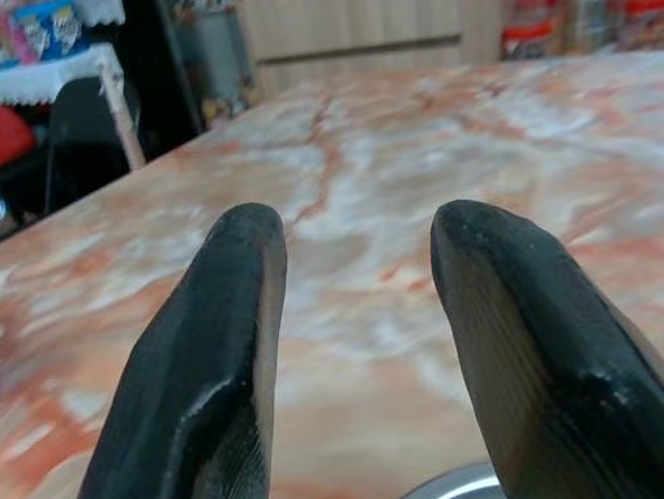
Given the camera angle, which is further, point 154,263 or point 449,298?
point 154,263

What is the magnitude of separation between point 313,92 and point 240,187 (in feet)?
1.287

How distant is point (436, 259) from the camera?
0.103 m

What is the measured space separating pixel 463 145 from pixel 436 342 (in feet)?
1.024

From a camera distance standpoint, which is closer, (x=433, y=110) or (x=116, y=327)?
(x=116, y=327)

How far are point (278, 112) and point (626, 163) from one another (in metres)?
0.519

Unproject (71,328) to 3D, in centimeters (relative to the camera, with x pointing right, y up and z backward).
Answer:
(-18.9, -5.7, -37.2)

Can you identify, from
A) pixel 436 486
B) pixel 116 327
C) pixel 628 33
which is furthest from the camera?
pixel 628 33

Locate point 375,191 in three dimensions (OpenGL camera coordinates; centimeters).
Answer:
(3.8, 5.3, -48.6)

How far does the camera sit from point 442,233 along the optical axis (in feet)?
0.311

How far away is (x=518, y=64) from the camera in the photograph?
31.67 inches

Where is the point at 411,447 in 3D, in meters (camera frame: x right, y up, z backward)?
(0.035, -0.087, -0.231)

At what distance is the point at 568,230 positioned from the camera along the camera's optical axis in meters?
0.369

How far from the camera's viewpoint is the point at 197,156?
703 millimetres

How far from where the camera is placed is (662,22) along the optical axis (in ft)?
4.229

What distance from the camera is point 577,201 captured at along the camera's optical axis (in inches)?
15.91

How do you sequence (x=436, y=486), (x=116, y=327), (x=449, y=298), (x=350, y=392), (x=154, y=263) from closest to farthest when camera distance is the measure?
(x=449, y=298)
(x=436, y=486)
(x=350, y=392)
(x=116, y=327)
(x=154, y=263)

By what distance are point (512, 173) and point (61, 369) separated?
38.6cm

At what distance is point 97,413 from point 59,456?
3.0cm

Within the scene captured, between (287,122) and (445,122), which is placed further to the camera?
(287,122)

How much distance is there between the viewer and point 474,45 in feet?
3.899

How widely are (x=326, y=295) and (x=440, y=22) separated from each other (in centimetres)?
96.8

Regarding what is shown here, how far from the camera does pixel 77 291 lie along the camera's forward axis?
16.52 inches
